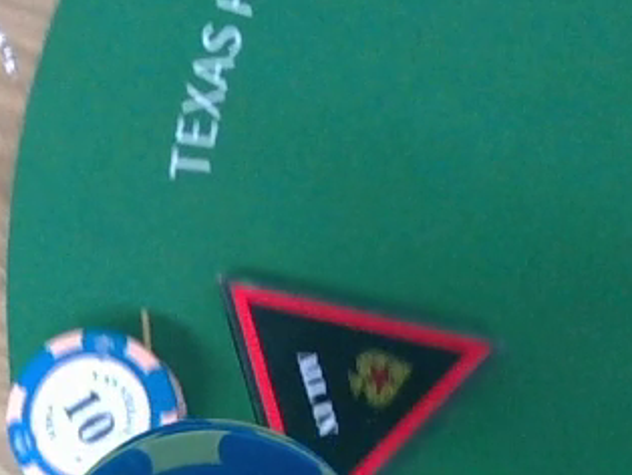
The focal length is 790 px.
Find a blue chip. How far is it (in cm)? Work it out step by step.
Pixel: (93, 389)
Opposite edges: (12, 450), (151, 354)
Apparent size = sqrt((151 - 12)^2 + (450 - 354)^2) = 169 px
Real size: about 3.9 cm
Depth = focal length * real size / apparent size = 790 * 3.9 / 169 = 18.2 cm
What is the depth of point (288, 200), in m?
0.200
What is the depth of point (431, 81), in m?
0.201
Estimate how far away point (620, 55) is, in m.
0.196
